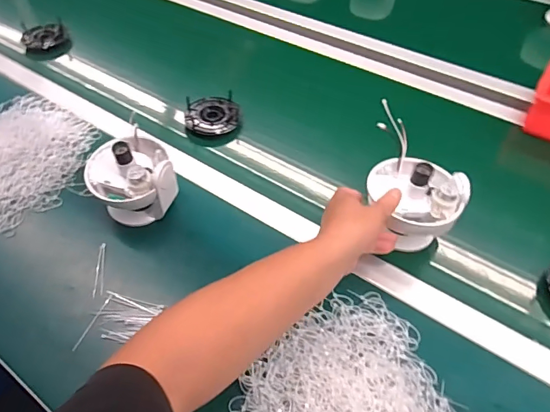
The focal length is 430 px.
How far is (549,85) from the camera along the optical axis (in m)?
0.743

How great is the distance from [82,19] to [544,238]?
1.727 metres

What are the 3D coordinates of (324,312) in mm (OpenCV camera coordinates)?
(57, 129, 527)

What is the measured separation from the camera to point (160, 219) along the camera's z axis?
0.607 metres

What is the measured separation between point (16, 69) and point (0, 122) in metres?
0.227

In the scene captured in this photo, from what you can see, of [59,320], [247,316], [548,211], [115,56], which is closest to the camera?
[247,316]

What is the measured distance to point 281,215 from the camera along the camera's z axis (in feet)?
2.034

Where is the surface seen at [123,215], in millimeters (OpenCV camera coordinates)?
(-225, 14, 609)

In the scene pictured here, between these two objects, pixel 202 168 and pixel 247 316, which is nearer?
pixel 247 316

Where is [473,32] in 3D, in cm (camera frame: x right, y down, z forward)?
(51.3, -45.6, 116.2)

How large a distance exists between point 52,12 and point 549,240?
5.951ft

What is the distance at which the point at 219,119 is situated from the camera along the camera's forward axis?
73.7cm

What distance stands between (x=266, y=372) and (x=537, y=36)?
1.052m

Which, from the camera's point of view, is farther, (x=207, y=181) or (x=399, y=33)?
(x=399, y=33)

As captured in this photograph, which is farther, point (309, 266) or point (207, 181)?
point (207, 181)

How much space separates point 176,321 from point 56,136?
0.490m

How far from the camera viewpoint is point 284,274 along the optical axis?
41.7 centimetres

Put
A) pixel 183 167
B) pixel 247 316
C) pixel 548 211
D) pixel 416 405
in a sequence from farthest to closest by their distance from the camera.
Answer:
pixel 548 211 → pixel 183 167 → pixel 416 405 → pixel 247 316

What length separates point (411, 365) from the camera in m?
0.492

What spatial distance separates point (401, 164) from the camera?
1.982 ft

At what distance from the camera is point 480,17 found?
3.735ft

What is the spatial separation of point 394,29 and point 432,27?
0.329 feet

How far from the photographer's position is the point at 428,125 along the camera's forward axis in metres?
0.991
